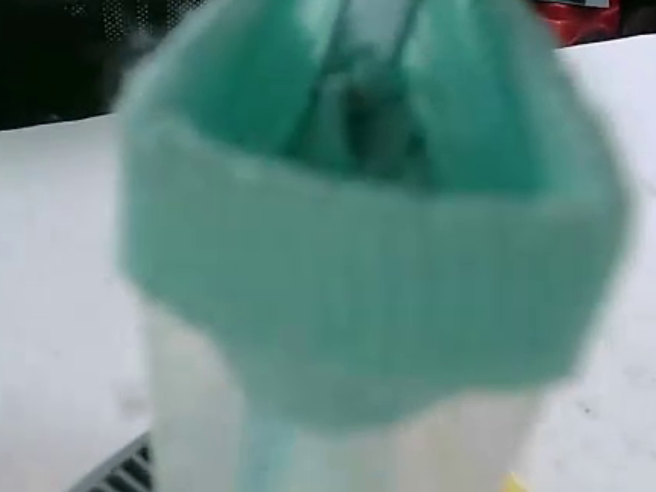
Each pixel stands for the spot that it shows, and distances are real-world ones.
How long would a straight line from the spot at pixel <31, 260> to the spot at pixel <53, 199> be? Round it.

About 5 centimeters.

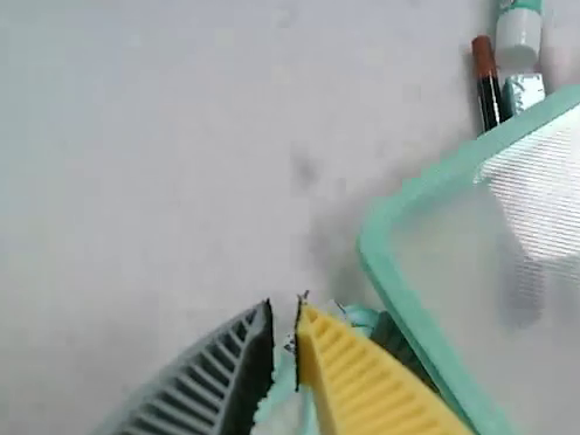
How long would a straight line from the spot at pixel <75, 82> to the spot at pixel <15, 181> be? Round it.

About 6 centimeters.

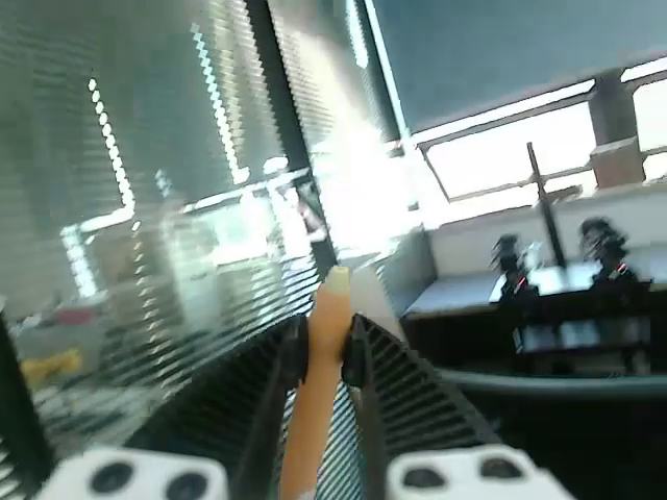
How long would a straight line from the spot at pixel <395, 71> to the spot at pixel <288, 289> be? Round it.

About 129 centimeters.

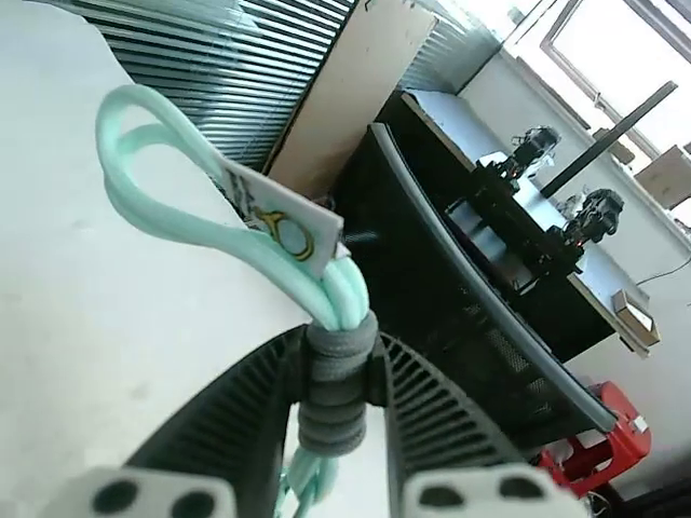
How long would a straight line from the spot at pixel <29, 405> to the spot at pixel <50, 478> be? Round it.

About 6 centimeters.

